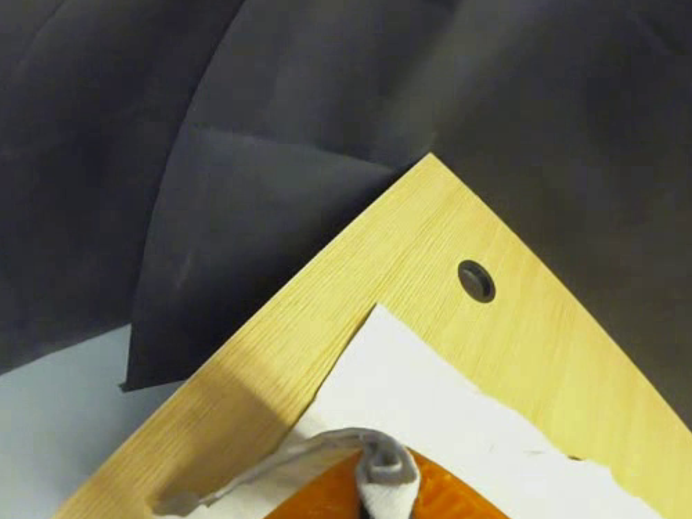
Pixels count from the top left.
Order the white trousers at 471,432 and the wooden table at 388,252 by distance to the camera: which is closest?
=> white trousers
